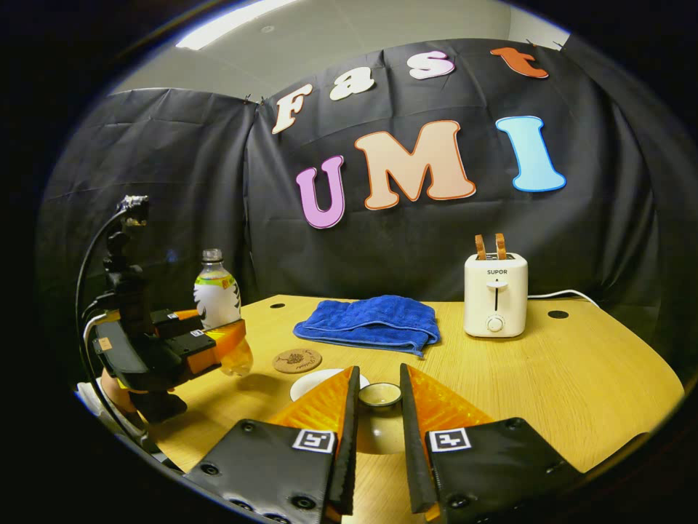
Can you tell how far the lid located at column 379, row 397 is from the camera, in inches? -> Looks like 4.3 in.
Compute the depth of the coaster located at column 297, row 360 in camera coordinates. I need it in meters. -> That's 0.393 m.
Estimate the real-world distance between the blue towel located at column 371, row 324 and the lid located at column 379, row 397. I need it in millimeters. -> My estimate is 353 mm.
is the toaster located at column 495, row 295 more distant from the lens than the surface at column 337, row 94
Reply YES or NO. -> NO.
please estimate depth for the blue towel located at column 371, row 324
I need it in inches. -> Approximately 18.0 in.
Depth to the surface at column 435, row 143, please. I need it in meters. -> I'd estimate 0.602 m.
